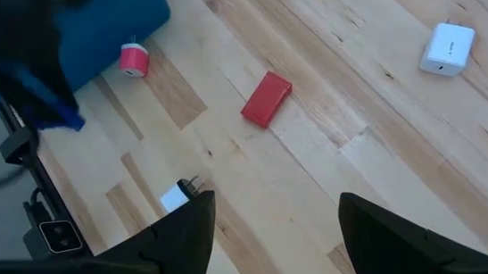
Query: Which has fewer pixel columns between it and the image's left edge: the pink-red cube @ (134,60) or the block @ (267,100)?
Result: the pink-red cube
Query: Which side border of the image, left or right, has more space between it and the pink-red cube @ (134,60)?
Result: right
